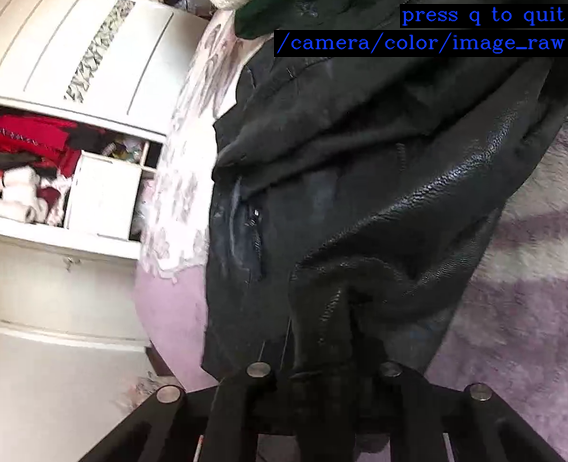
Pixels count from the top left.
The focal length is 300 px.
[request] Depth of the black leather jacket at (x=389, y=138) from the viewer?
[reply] 171 mm
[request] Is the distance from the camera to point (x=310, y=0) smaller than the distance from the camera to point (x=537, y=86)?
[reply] no
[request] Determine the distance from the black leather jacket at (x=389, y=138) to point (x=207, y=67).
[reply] 738 mm
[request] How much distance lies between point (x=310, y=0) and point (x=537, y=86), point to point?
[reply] 315 mm
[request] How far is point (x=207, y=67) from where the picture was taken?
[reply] 721 mm
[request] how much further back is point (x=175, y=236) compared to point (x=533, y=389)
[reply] 483 mm
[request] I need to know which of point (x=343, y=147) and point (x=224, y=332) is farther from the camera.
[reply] point (x=224, y=332)
